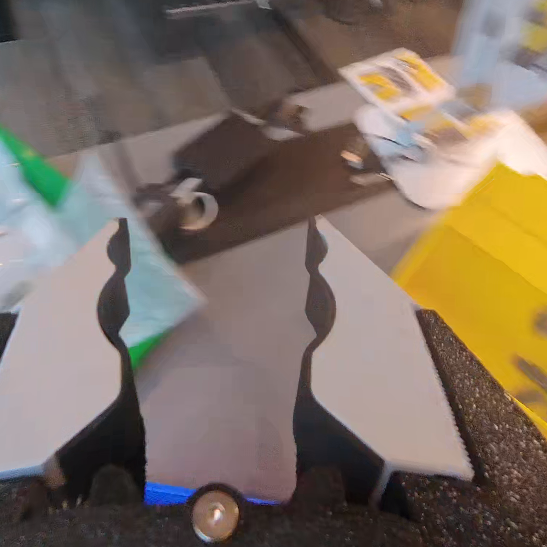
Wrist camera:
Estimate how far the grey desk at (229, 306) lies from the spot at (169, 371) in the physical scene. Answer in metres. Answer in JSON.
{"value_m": 0.084}

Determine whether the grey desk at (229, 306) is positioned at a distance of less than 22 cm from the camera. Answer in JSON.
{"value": false}

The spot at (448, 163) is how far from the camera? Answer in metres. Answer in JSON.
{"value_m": 0.525}

